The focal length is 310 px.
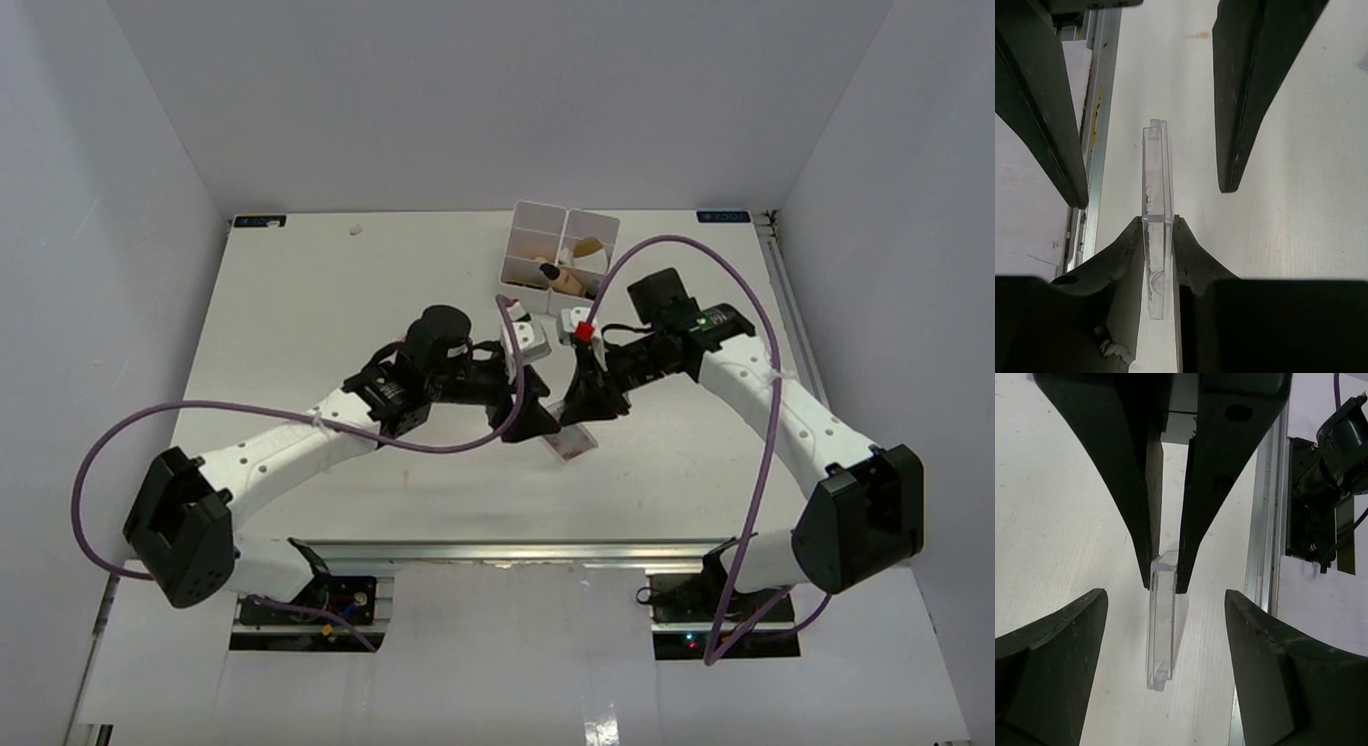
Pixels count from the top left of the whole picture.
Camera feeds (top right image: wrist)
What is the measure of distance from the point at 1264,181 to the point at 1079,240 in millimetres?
217

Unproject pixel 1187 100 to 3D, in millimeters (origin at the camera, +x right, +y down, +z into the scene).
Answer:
(7, -100, 356)

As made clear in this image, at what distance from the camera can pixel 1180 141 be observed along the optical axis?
348mm

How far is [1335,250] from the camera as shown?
0.30m

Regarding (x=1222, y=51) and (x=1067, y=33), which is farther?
(x=1067, y=33)

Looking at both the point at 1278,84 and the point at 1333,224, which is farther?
the point at 1333,224

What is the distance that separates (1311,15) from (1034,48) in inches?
3.08

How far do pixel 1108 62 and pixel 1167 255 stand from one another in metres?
0.33

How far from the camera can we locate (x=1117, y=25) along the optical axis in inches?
15.79

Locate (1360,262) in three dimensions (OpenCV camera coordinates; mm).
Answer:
(171, 73, 293)

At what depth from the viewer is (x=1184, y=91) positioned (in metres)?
0.36

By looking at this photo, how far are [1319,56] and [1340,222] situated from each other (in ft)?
0.60

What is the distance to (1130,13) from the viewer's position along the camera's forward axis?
394 mm

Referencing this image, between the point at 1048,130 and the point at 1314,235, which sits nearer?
the point at 1048,130

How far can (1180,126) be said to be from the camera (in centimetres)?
35.1

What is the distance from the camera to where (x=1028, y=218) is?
14.24 inches

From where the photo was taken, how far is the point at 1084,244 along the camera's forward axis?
1.135 ft
